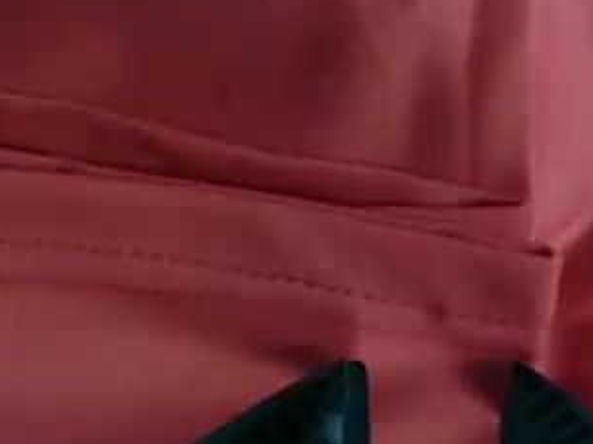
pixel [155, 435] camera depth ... 0.141 m
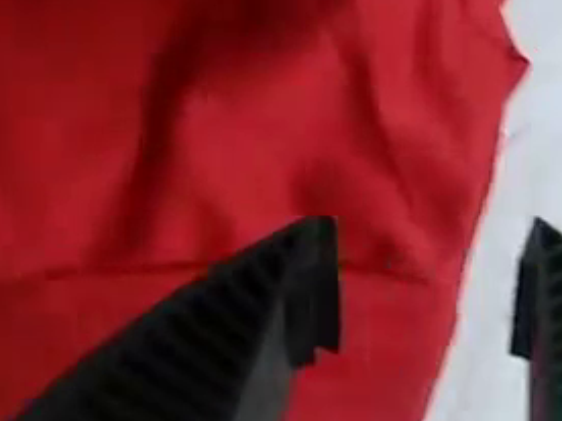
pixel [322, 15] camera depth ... 0.201 m
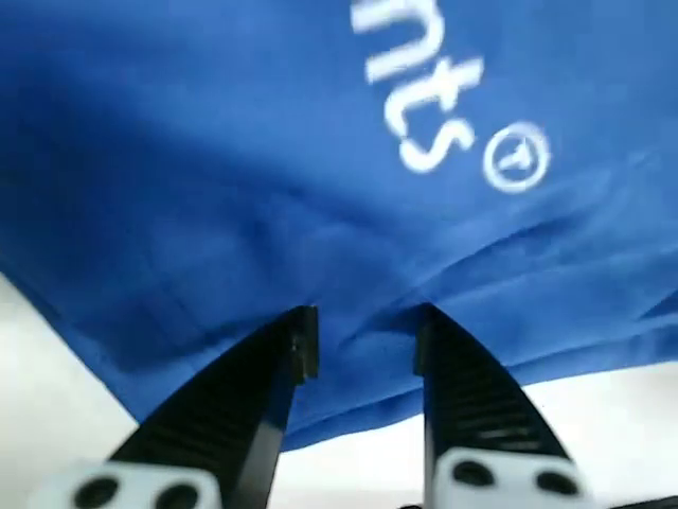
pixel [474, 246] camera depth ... 0.125 m
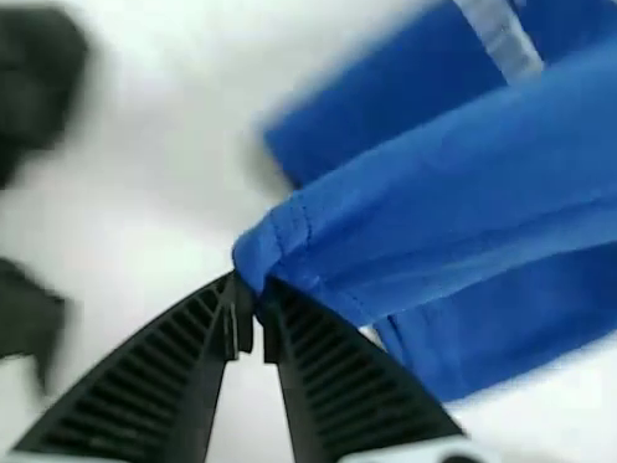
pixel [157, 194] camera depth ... 0.218 m
